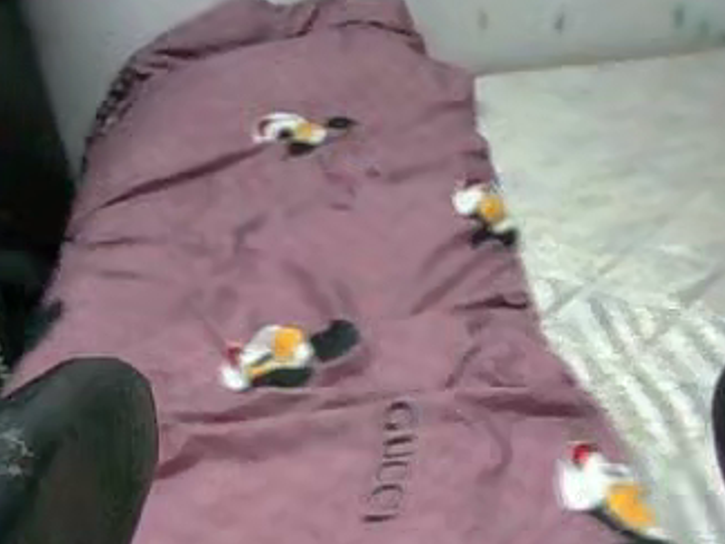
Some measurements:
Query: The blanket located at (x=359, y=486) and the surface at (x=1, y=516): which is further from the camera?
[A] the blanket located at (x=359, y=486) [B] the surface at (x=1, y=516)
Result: [A]
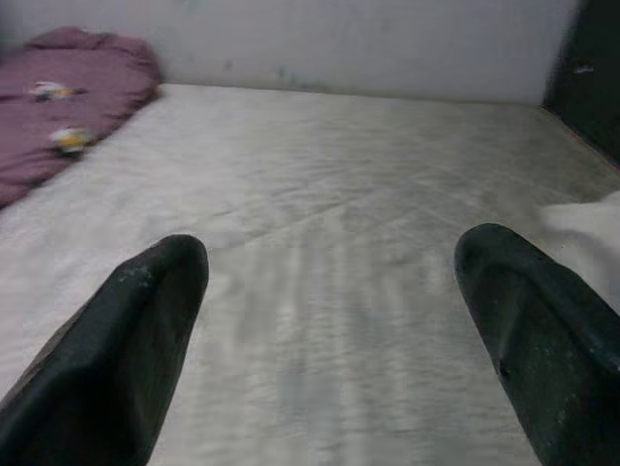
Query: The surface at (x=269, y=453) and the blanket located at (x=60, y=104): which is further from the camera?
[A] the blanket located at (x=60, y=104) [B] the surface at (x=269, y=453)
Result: [A]
